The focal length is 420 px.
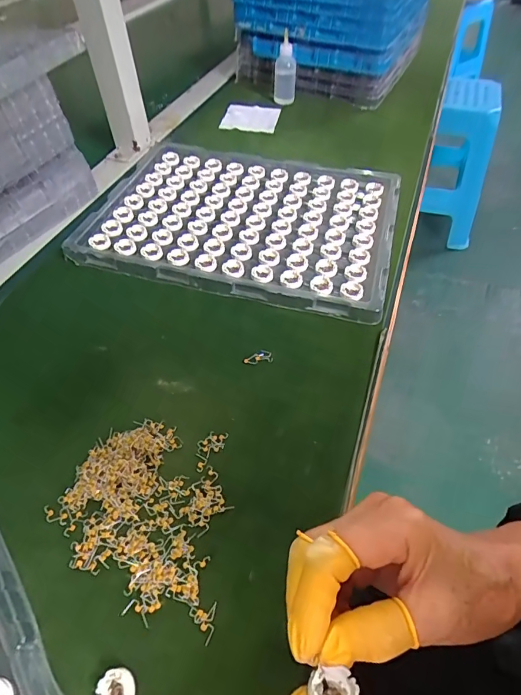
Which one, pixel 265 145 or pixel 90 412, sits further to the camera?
pixel 265 145

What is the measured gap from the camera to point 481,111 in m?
1.285

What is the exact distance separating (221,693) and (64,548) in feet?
0.435

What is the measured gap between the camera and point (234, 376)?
37.4 cm

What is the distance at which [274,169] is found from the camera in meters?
0.569

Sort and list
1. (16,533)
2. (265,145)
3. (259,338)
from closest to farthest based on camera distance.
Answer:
(16,533) → (259,338) → (265,145)

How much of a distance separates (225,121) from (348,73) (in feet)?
0.765

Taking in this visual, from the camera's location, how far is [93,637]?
251 millimetres

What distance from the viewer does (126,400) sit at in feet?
1.165

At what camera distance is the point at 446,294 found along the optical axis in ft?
4.701

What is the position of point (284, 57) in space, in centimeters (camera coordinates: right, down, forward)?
(4.0, -47.4, 68.6)

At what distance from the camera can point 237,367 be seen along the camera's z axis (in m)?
0.380

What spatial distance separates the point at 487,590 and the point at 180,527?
0.186 metres

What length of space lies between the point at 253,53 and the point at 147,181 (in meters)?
0.397

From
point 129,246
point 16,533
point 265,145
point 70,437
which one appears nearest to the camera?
point 16,533

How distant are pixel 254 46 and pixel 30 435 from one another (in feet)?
2.467

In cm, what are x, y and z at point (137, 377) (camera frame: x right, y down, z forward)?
(-10.9, 2.7, 37.0)

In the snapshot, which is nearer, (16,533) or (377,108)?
(16,533)

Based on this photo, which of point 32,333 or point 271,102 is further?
point 271,102

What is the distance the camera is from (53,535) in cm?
28.6

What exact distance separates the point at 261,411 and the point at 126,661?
0.185m

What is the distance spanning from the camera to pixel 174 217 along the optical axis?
19.71 inches

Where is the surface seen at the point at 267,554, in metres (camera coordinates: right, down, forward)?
(0.005, 0.138, 0.279)
